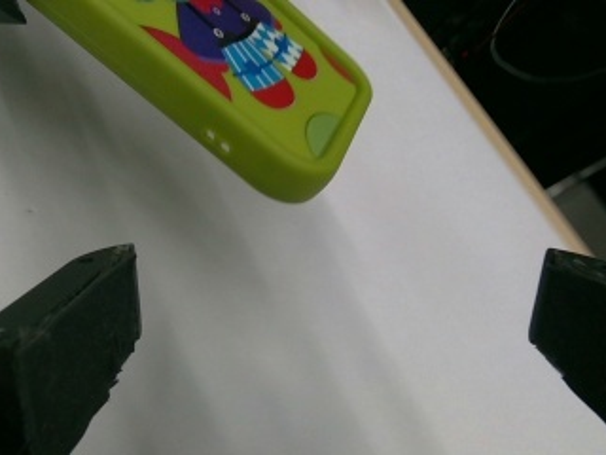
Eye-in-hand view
depth to the point at [207, 410]: 13.9 cm
camera-nearest of the point at [29, 156] and the point at [105, 361]: the point at [105, 361]
the point at [586, 336] z-depth: 7.6 cm
